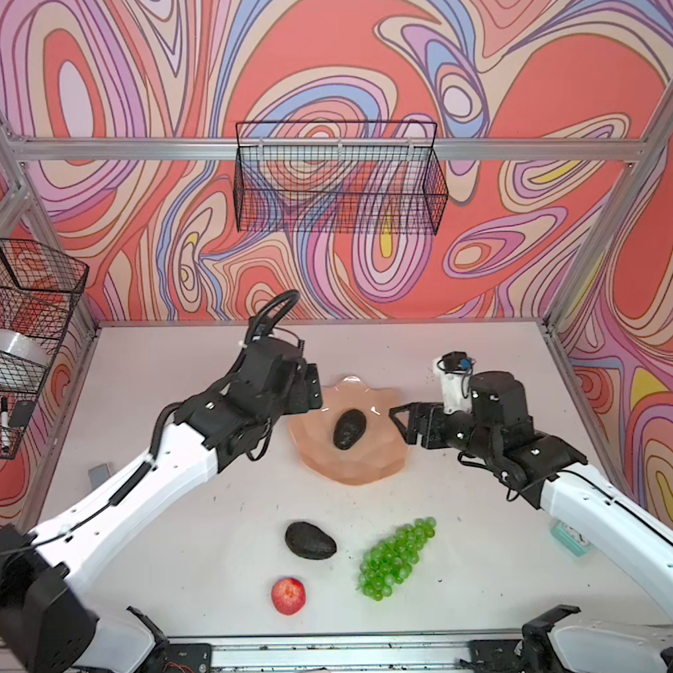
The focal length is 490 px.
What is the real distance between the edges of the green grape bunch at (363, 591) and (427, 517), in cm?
18.8
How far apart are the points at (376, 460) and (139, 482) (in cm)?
59.6
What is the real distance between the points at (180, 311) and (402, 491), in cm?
70.6
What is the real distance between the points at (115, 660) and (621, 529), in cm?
58.9
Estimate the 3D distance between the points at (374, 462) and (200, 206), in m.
0.652
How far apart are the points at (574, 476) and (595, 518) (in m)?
0.046
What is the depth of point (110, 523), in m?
0.445
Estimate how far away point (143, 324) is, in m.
1.274
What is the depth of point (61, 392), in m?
1.136
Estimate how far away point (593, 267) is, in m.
1.128
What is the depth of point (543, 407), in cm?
108.5
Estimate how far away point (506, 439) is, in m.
0.621
